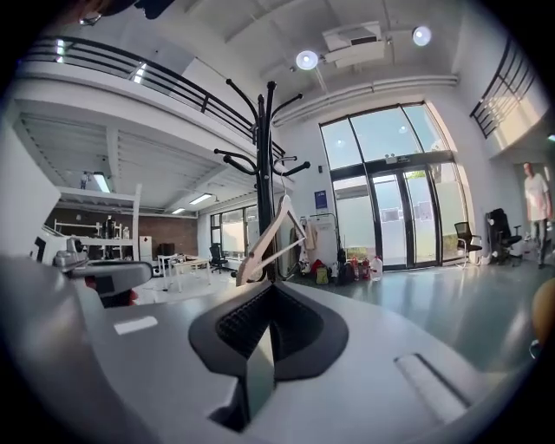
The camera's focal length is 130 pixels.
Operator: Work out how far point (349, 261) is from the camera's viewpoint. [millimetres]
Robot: 2554 mm.
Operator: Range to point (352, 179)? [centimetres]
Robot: 295.3 cm.
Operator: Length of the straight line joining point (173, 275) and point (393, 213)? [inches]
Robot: 260.2 in.
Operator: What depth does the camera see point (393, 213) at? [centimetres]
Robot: 243.6 cm.
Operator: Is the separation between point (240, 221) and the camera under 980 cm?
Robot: Yes.
